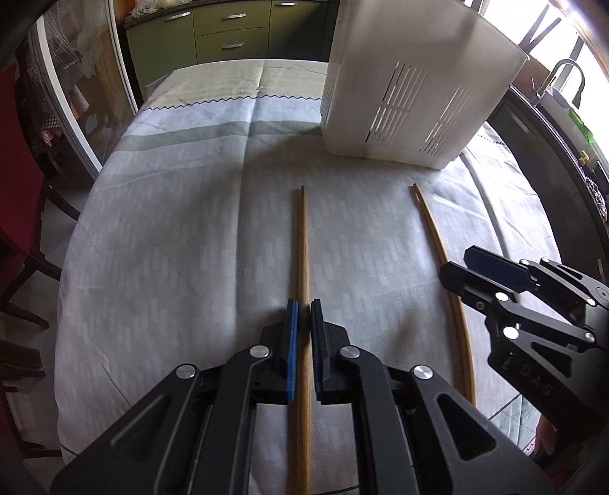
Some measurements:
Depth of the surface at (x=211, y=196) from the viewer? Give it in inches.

6.1 inches

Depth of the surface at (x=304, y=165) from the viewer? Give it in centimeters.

17.6 centimeters

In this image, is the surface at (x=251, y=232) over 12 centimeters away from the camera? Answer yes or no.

Yes

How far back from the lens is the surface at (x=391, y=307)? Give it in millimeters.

137 millimeters

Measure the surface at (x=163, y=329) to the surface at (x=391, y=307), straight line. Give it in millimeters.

139 millimeters

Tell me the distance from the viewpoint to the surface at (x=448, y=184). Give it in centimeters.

19.4 centimeters

